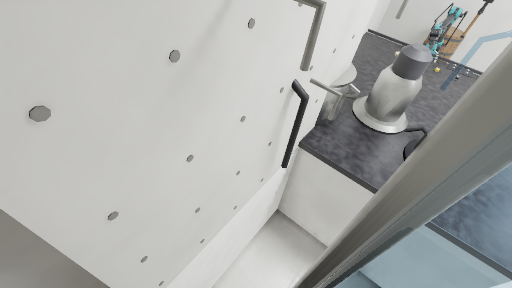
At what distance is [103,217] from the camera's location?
0.53 metres

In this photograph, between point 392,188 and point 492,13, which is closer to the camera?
point 392,188

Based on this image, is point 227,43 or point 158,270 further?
point 158,270

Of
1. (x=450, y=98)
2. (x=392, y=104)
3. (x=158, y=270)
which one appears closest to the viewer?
(x=158, y=270)

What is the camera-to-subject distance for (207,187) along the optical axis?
34.17 inches

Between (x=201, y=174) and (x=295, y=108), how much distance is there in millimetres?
591

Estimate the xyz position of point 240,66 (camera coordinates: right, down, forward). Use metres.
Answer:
(-0.039, -0.197, 0.639)

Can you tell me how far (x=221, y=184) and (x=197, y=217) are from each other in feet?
0.49

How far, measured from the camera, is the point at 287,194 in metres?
2.11

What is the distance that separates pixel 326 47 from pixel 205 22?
740mm

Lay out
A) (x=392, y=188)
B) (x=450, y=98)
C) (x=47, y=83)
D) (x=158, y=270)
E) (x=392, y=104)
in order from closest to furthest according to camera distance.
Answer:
(x=392, y=188) → (x=47, y=83) → (x=158, y=270) → (x=392, y=104) → (x=450, y=98)

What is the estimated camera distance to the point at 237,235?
5.389 feet

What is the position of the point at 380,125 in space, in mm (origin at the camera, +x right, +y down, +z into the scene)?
(849, -126, 1713)

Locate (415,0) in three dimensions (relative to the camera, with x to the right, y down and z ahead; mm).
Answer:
(2116, -1903, 3331)

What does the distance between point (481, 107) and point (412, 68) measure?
1.66 meters

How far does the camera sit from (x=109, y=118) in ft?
1.37

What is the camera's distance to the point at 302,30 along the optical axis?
0.81 m

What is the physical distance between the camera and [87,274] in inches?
45.18

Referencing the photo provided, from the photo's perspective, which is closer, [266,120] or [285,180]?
[266,120]

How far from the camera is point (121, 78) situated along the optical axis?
15.62 inches

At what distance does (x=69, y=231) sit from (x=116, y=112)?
0.26m

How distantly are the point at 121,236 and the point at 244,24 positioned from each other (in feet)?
1.93

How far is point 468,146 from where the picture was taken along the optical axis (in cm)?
11.0
